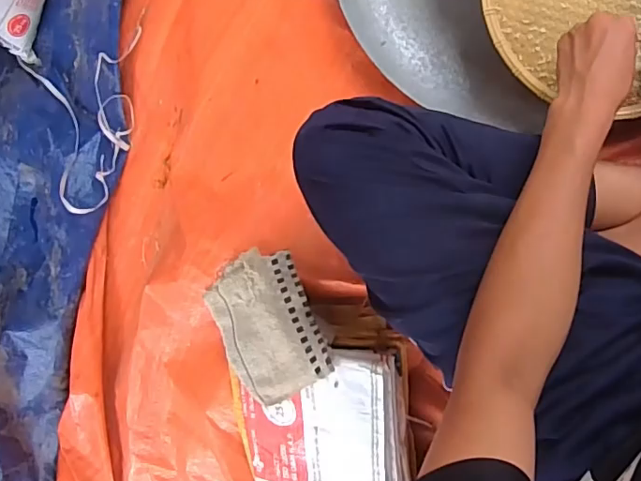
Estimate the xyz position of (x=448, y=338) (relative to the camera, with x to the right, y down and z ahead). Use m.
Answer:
(0.106, 0.084, 0.475)

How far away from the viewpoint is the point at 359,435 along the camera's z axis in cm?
66.5

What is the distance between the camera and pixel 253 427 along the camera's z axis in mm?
750

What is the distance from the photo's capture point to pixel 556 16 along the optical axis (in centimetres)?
51.9

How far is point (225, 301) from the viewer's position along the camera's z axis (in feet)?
2.453

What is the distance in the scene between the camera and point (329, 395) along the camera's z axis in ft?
2.228

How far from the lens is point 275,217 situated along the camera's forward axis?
2.447 feet

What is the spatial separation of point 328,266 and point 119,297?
0.431m

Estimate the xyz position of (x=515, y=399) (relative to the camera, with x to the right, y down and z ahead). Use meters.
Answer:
(0.124, 0.108, 0.358)

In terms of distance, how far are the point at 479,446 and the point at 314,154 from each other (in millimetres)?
314

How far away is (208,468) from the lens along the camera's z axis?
88.1cm

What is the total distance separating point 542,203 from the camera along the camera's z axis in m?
0.419

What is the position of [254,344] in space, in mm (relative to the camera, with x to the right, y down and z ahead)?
(-85, 130, 716)

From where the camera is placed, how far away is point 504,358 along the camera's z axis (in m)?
0.385
